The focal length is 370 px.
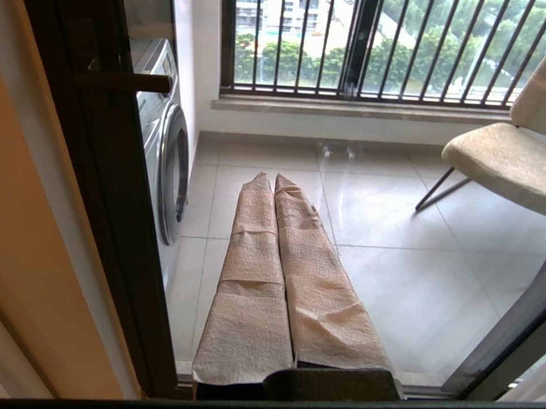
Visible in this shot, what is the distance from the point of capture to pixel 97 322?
2.368 ft

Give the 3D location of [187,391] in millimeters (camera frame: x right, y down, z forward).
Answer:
(-255, 563, 1090)

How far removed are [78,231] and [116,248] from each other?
101mm

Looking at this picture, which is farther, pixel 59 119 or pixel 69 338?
pixel 69 338

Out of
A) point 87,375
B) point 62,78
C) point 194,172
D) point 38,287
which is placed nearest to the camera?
point 62,78

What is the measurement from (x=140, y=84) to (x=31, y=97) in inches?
6.28

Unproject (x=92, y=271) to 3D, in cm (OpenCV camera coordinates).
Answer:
(-34.2, 12.8, 68.1)

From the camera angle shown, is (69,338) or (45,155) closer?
(45,155)

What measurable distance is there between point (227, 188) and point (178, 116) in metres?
0.735

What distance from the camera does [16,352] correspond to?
2.444ft

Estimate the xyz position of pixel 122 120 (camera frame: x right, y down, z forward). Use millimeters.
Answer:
(-219, -123, 533)

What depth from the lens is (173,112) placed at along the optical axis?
1166mm

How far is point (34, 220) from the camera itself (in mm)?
538

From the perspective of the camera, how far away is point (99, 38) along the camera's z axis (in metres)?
0.459

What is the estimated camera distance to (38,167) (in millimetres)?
485

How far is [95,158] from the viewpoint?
1.872 feet

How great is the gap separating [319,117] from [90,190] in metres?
1.675

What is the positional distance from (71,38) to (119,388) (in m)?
0.810

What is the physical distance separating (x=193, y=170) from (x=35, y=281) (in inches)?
55.21

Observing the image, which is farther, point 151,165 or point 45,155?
point 151,165

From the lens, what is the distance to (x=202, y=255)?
1.598 metres

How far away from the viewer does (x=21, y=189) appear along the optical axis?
1.644 feet

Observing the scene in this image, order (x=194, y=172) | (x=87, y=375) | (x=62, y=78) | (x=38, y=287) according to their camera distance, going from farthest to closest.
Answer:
(x=194, y=172)
(x=87, y=375)
(x=38, y=287)
(x=62, y=78)
